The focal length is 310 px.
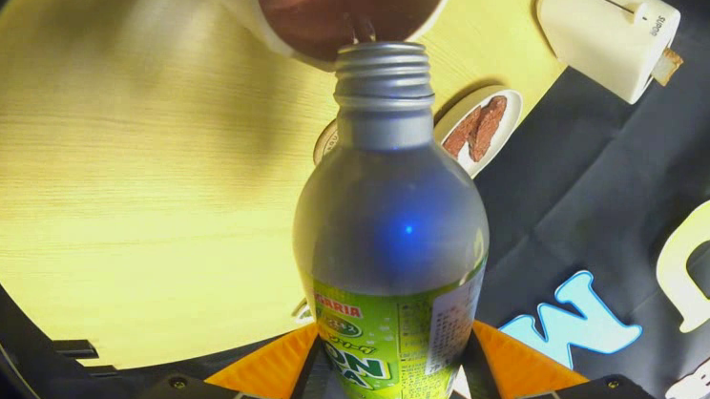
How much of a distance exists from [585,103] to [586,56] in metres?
0.266

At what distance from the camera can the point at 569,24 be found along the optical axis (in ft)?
0.833

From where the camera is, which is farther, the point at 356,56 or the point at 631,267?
the point at 631,267

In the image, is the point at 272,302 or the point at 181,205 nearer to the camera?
the point at 181,205

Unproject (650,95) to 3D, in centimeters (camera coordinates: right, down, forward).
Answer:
(60.9, -26.0, 39.6)

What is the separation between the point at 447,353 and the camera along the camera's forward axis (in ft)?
0.328

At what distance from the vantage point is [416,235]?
0.076 metres

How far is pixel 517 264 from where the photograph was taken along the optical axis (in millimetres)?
622

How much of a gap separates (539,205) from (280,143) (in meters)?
0.560

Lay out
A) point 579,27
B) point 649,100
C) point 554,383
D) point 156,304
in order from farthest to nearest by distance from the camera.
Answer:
point 649,100 → point 156,304 → point 579,27 → point 554,383

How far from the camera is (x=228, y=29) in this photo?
0.570 feet

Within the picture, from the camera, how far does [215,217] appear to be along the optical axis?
0.311m

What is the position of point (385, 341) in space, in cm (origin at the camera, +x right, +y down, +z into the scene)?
(0.8, 5.2, 9.0)

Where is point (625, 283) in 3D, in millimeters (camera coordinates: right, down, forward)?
(575, 215, 462)

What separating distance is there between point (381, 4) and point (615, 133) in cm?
62.2

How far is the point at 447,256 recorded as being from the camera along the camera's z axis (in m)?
0.078

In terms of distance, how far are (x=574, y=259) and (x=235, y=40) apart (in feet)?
2.351

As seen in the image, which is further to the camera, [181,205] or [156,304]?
[156,304]

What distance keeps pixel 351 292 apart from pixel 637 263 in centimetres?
70.7

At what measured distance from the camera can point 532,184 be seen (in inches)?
23.44

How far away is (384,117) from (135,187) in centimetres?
25.0

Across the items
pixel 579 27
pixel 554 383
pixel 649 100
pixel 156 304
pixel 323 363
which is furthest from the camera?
pixel 649 100

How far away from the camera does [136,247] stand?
270mm
